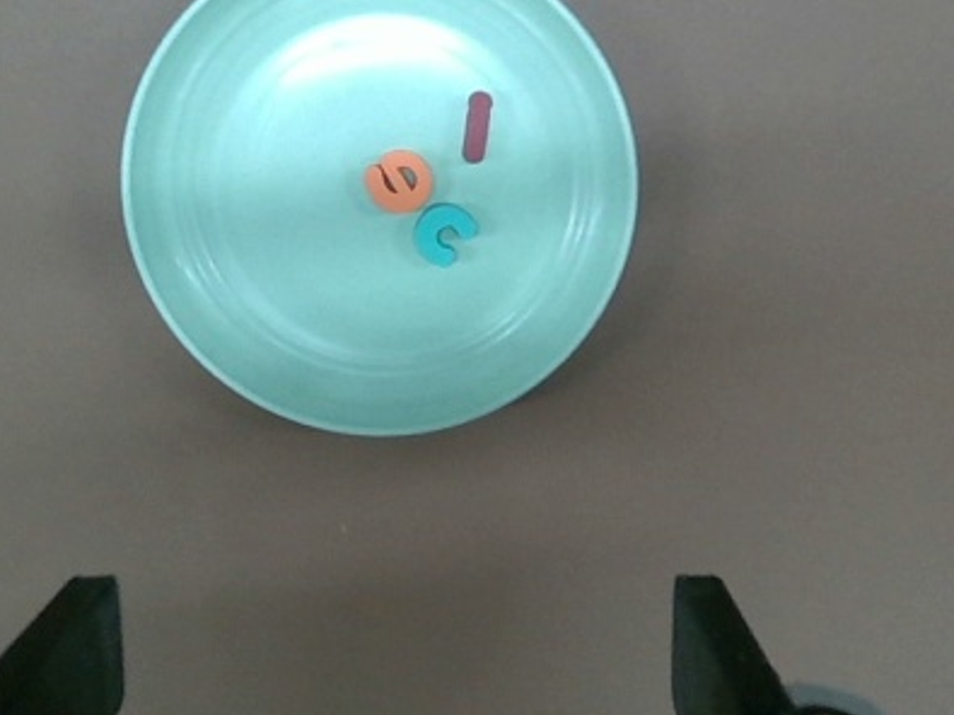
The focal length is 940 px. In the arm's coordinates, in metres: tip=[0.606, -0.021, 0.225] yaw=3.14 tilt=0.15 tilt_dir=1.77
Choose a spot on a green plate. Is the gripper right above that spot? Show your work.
Green plate: pixel (201, 307)
Where the gripper would land: (416, 264)
Offset right in the picture ≈ -0.086 m
Offset up in the picture ≈ -0.012 m
Picture right, in the arm's axes = (cos(yaw), sin(yaw)) = (cos(3.14), sin(3.14)) = (-1.000, 0.002)
Picture up, in the arm's axes = (-sin(yaw), cos(yaw)) = (-0.002, -1.000)
Move = offset right × picture right + offset up × picture up = -0.086 × (-1.000, 0.002) + (-0.012) × (-0.002, -1.000) = (0.086, 0.012) m
New position = tip + move = (0.606, -0.021) + (0.086, 0.012) = (0.692, -0.009) m
Distance to move = √(0.086² + 0.012²) = 0.087 m
Lined up (within 0.02 m)? 0.087 ≥ 0.02, so no
